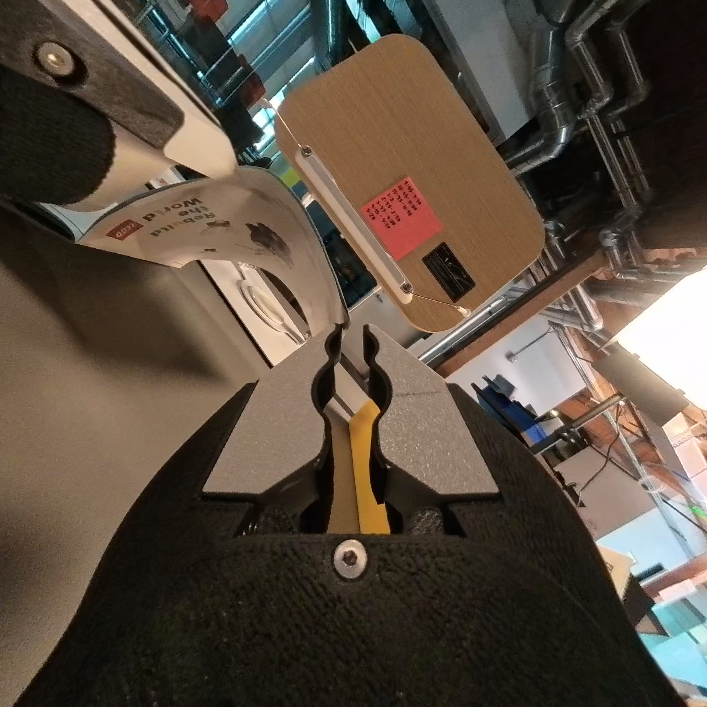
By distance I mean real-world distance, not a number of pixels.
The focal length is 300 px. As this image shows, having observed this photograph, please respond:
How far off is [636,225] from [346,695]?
11.756ft

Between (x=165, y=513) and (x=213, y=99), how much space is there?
5165 mm

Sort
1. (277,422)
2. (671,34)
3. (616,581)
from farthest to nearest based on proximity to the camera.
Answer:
(671,34) > (616,581) > (277,422)

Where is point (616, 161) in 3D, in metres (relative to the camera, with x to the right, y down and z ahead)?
(1.976, -1.443, 2.224)

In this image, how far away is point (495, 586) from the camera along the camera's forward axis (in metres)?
0.047

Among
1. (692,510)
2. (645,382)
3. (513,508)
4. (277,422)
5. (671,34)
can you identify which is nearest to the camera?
(513,508)

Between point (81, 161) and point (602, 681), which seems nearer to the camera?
point (602, 681)

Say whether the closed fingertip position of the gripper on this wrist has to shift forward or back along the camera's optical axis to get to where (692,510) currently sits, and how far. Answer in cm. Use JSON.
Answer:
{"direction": "forward", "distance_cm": 440.4}

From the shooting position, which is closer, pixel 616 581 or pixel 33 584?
pixel 33 584

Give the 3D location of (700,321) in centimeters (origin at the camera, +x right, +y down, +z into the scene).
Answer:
(63.3, -5.8, 54.1)

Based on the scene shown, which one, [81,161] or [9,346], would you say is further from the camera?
[9,346]

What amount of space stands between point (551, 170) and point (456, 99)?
139.81 inches

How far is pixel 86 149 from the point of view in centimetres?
8.0

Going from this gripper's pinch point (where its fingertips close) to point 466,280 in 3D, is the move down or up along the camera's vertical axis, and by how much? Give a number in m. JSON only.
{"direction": "up", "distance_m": 0.080}

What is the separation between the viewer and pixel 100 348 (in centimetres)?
15.3

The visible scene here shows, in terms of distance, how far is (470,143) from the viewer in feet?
1.262

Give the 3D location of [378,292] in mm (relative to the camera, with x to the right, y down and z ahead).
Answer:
(342, -833, 4079)

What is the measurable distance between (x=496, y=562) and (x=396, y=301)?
33.3 centimetres

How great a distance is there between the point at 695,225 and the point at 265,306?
3.170 m

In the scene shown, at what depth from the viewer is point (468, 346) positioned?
286.7 cm

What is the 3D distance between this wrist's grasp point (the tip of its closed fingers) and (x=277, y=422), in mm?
81

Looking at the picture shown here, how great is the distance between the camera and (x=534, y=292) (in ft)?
9.197

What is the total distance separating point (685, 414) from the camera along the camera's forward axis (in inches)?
145.20

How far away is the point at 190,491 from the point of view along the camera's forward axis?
0.213ft

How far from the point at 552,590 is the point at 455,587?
1.6cm

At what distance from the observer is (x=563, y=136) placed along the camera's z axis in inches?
86.93

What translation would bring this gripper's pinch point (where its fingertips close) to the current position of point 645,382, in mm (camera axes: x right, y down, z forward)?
(644, 77, 501)
